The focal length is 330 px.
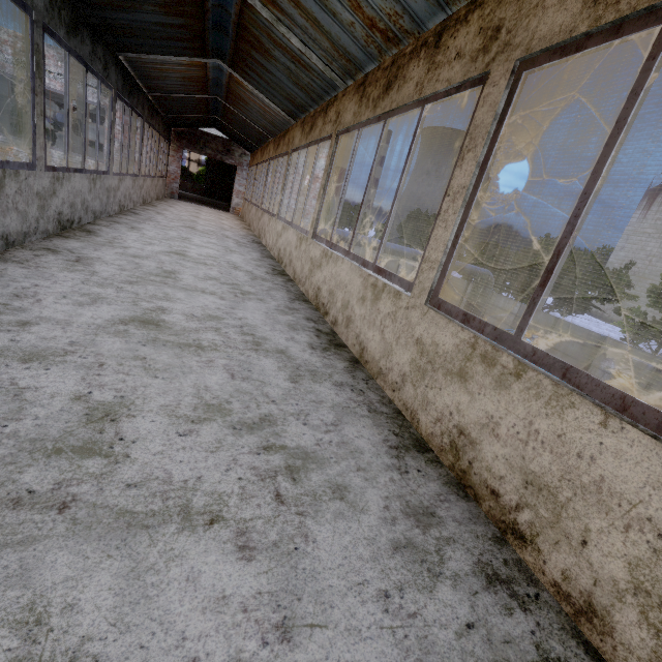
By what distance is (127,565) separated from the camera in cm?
109

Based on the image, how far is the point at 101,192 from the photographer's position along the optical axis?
6324mm

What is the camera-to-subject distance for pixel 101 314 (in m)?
2.69

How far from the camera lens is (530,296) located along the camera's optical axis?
89.3 ft

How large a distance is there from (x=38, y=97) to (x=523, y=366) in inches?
216

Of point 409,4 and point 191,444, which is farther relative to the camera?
point 409,4

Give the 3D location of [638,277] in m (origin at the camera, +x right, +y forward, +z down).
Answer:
(65.43, 70.38, -11.33)

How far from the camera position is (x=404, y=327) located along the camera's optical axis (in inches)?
103

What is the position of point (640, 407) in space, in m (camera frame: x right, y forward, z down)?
(1.16, 1.24, 0.29)

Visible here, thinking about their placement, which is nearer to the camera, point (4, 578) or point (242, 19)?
point (4, 578)

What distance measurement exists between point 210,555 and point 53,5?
5.83 m

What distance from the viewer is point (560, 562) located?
139 cm

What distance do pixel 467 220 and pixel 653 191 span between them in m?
106

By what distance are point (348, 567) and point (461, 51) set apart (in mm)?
3280

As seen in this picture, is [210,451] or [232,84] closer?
[210,451]

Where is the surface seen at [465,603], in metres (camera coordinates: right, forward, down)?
(0.52, 1.27, 1.05)

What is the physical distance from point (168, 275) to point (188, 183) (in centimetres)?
2400

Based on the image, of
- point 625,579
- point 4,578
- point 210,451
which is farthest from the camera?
point 210,451

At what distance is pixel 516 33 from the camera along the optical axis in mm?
1965

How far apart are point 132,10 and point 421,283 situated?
5758mm

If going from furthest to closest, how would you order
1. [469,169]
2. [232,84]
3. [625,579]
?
[232,84] > [469,169] > [625,579]

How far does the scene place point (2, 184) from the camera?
10.8 feet

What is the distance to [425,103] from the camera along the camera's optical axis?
2805 millimetres
